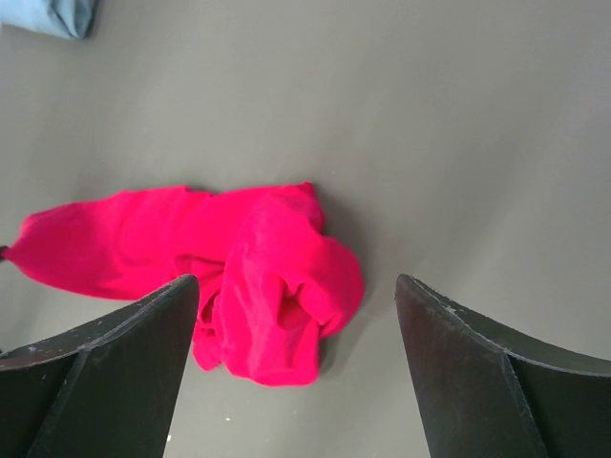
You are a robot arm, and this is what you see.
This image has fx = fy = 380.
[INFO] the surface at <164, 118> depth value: 413 mm
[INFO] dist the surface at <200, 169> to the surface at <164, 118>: 77 mm
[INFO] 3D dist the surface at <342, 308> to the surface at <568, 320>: 162 mm
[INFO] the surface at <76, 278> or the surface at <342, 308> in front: The surface at <342, 308>
